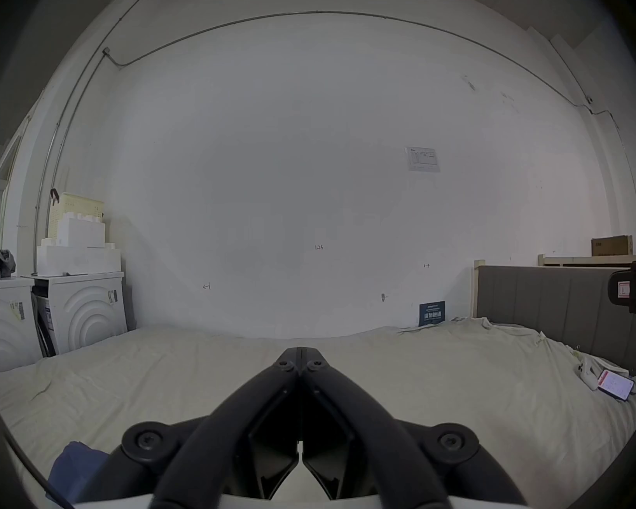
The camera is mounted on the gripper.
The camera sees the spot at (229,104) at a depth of 1167 millimeters.
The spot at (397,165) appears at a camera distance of 1183 millimeters.
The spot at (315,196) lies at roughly 1169 millimeters from the camera.
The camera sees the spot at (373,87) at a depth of 1187 millimeters.
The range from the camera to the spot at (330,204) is 1170 millimeters.
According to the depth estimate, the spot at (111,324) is 862 millimeters from the camera.
